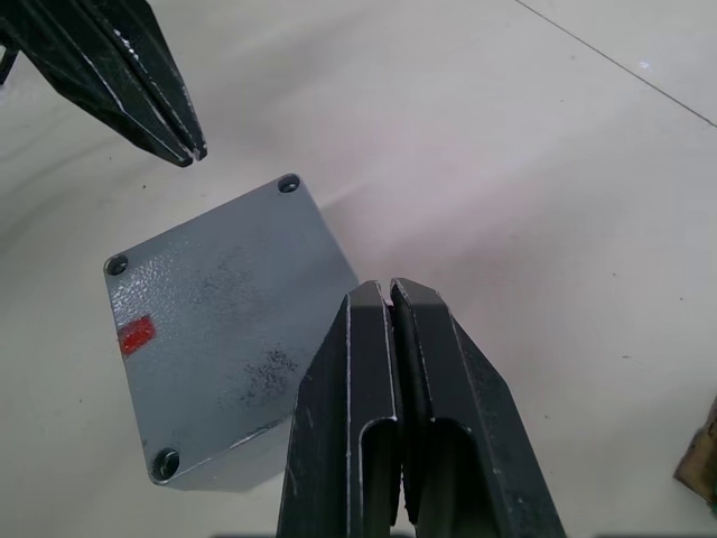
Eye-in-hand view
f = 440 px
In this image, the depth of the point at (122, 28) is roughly 10.3 cm.
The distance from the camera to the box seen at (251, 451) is 12.1 cm.
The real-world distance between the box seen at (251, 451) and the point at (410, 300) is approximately 7.1 cm.
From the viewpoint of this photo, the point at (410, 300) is 8.1 cm away.
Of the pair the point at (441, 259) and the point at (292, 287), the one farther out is the point at (441, 259).
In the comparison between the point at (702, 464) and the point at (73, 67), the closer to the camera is the point at (73, 67).
